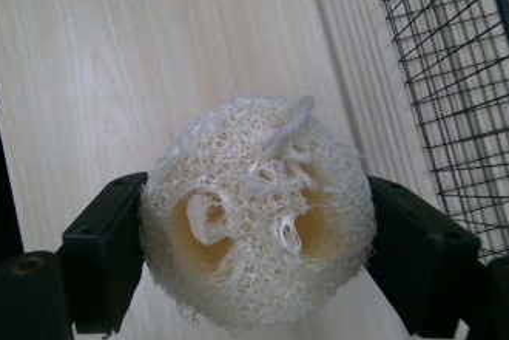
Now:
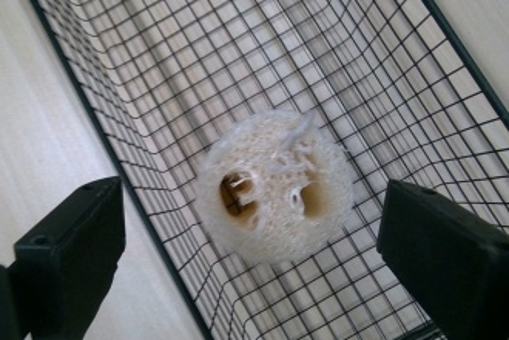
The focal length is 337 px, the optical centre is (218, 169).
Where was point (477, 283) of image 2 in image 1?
on the gripper
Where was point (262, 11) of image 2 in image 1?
out of view
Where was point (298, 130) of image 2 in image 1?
moved
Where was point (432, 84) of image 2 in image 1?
out of view
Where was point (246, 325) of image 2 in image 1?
hidden
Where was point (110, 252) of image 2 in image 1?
on the gripper
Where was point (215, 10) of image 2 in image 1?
out of view
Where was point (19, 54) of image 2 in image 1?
out of view
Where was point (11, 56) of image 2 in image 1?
out of view
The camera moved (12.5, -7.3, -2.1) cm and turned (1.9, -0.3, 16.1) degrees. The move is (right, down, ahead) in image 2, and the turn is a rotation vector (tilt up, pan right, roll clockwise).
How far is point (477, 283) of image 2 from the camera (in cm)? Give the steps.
Match in image 1: it moves with the camera, so can't triangulate
Estimated depth ≈ 6.4 cm
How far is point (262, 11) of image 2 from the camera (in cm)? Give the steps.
Match in image 1: out of view, so can't triangulate
Estimated depth ≈ 22.1 cm
